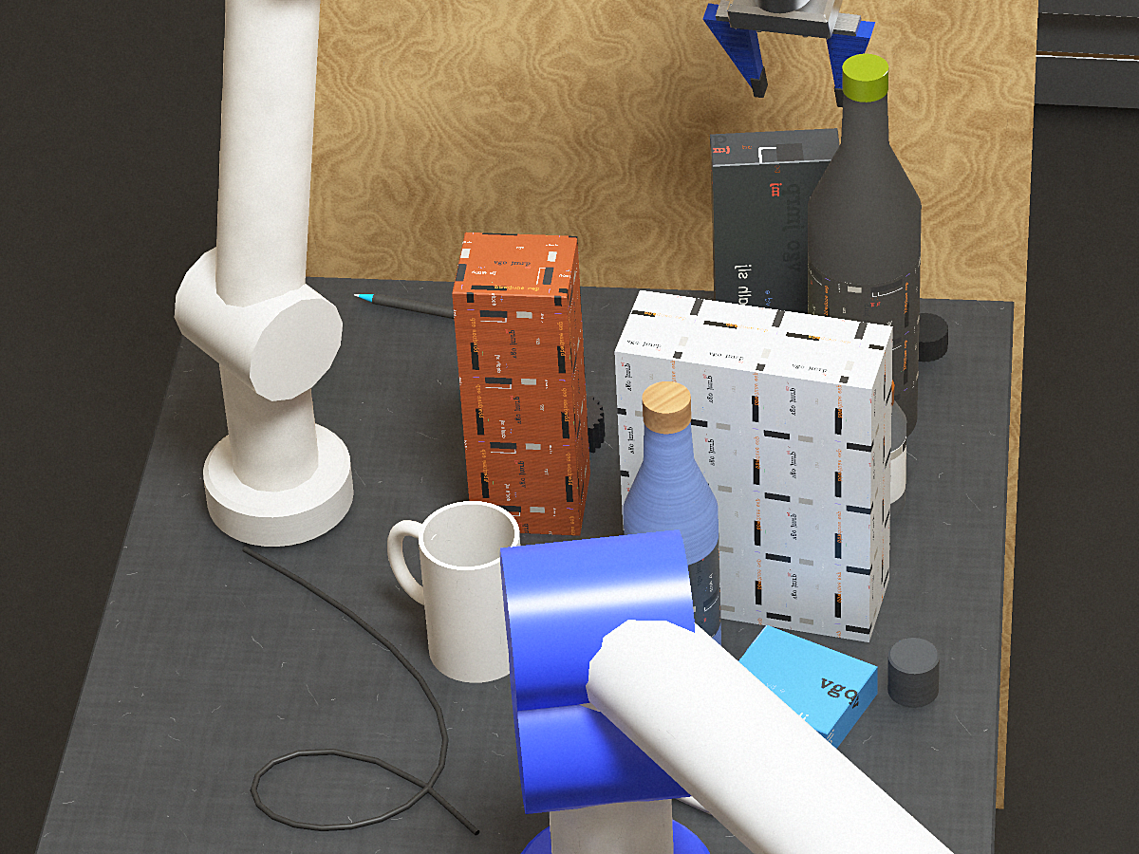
Between the pen near 408,305 and the surface at 886,336, the one that lies farther from the camera is the pen near 408,305.
In camera coordinates, the mug near 460,585 has a depth of 2.49 metres.
Along the camera's viewing axis, the surface at 762,586 is 2.55 metres out.
Along the camera's viewing axis, the box near 523,378 is 2.56 metres out.
Weighing the surface at 10,81 against the surface at 807,326 for camera distance, the nearer is the surface at 807,326.
The distance between the lens and the surface at 924,803 is 2.45 metres.
